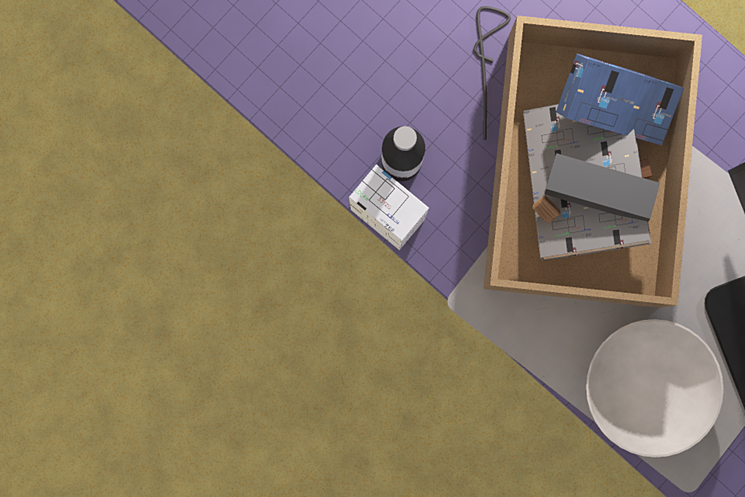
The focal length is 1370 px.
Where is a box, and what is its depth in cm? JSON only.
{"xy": [618, 99], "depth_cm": 193.3}
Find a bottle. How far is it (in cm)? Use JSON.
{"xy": [403, 153], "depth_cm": 184.2}
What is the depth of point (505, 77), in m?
2.022
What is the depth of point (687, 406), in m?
1.994
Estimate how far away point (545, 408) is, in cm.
281.0
